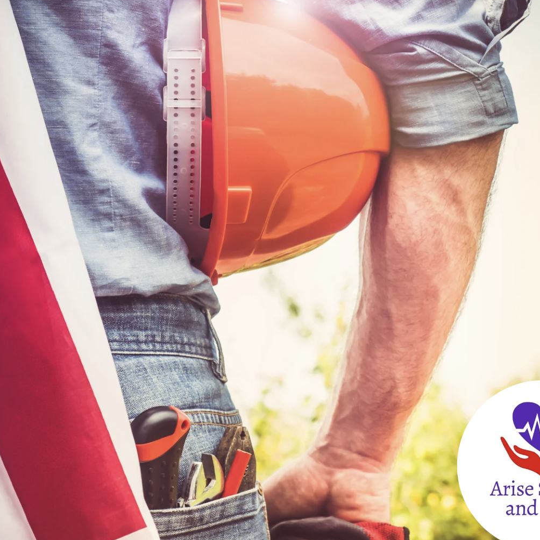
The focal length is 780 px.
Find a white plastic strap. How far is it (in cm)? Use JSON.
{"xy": [184, 118], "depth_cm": 62.2}
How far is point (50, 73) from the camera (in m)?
0.594
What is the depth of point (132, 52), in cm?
60.1
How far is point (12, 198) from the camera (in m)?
0.578
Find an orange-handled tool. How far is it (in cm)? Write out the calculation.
Position in the image: (160, 452)
Edges: (158, 509), (161, 406)
Span in pixels = √((161 − 158)² + (509 − 406)²) = 103 px
Physical span ≈ 7.8 cm
Depth = focal length × physical span / span in pixels = 780 × 7.8 / 103 = 59.1 cm
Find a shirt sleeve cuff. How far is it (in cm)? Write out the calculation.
Position in the image: (452, 108)
Edges: (391, 119), (512, 98)
Span in pixels = √((512 − 391)² + (119 − 98)²) = 123 px
Physical span ≈ 11.1 cm
Depth = focal length × physical span / span in pixels = 780 × 11.1 / 123 = 70.4 cm
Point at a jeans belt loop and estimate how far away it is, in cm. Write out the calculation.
Position in the image: (217, 348)
Edges: (207, 308), (223, 382)
Span in pixels = √((223 − 207)² + (382 − 308)²) = 76 px
Physical span ≈ 6.6 cm
Depth = focal length × physical span / span in pixels = 780 × 6.6 / 76 = 67.7 cm
